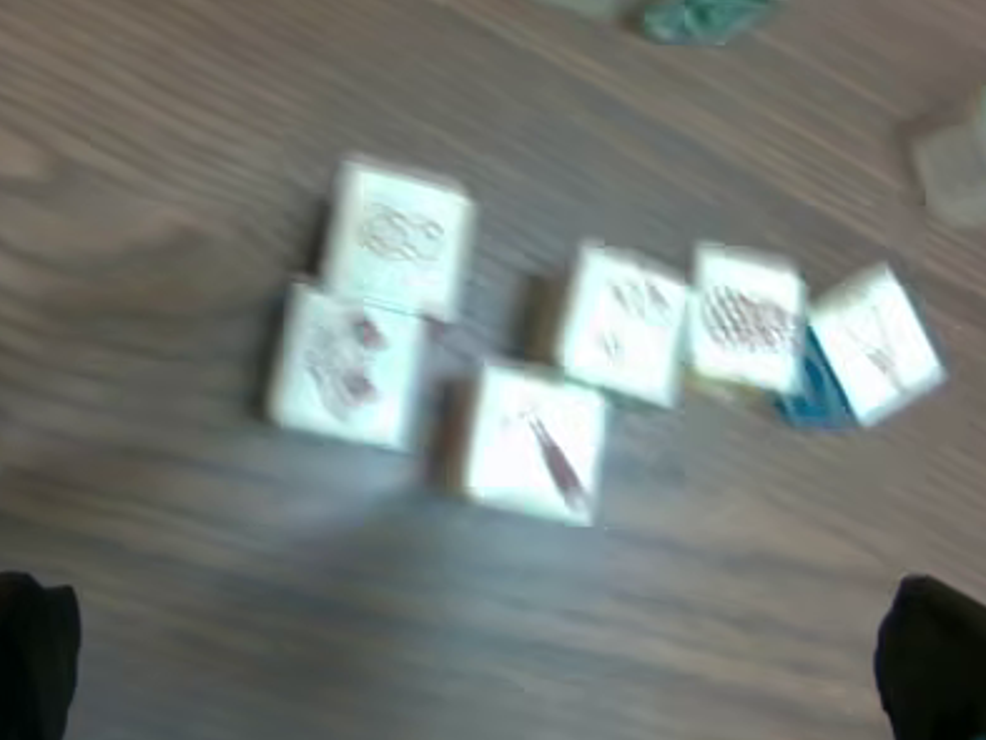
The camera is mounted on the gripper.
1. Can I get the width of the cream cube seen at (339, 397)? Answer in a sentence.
The true width of the cream cube seen at (339, 397) is 3.1 cm.
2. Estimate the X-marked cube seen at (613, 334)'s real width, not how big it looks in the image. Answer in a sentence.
The width of the X-marked cube seen at (613, 334) is 3.1 cm.
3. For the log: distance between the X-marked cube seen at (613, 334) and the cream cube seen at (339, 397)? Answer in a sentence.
Between the X-marked cube seen at (613, 334) and the cream cube seen at (339, 397), the distance is 6.7 cm.
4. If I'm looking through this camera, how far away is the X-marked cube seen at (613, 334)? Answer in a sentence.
The distance between the lens and the X-marked cube seen at (613, 334) is 19.5 cm.
